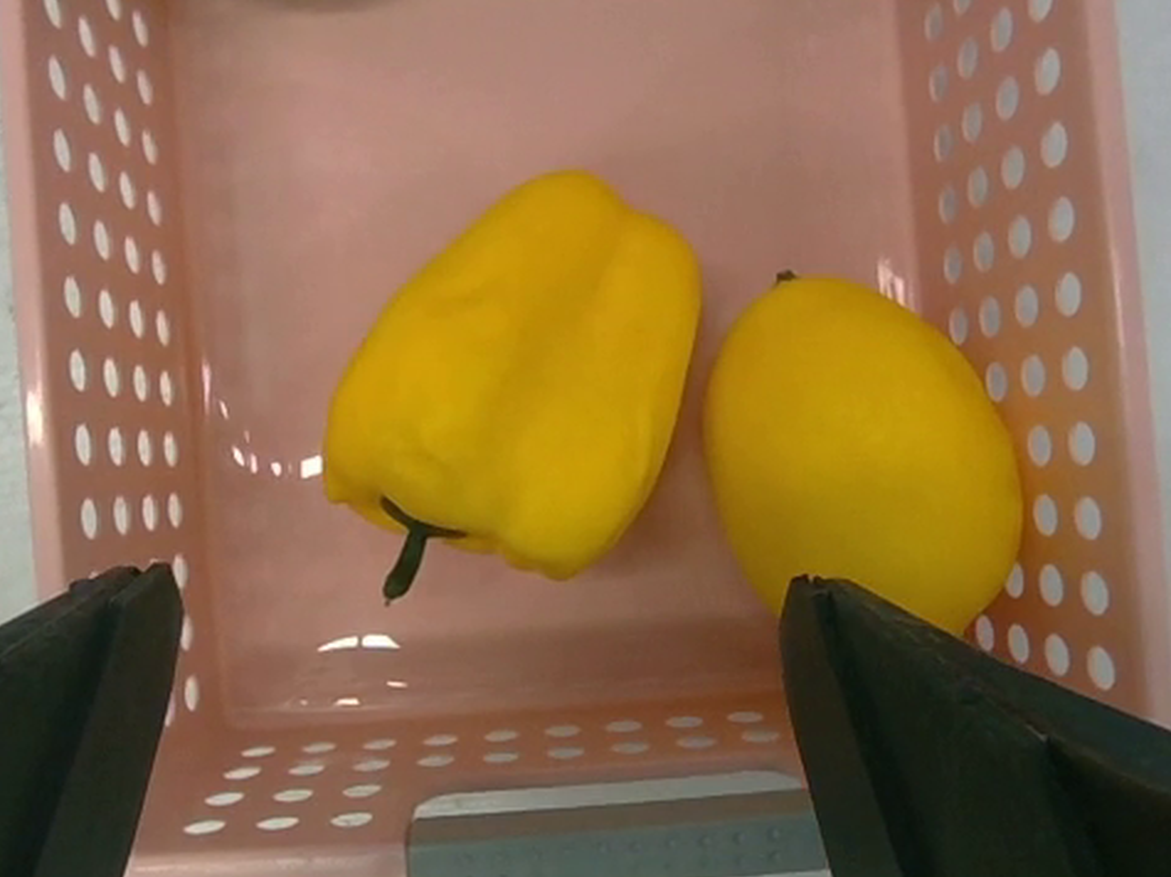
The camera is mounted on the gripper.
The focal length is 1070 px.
1. If a box is put right beside the yellow pepper at pixel (516, 373) on its left-hand side in the picture, is it horizontally closer to the lemon than the yellow pepper at pixel (516, 373) is?
no
2. If this photo were flipped top-to-bottom, would the yellow pepper at pixel (516, 373) be to the left or right of the lemon?
left
